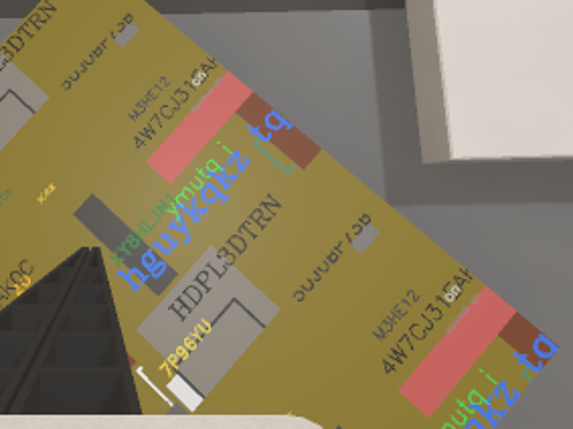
Find the distance between the book near (189, 239) and the surface at (428, 150).

10.6 cm.

How far off is the book near (189, 239) from whoever took this picture?

19.3 cm.

Where along the depth axis is the surface at (547, 213), counting from the camera?

23.7 cm.

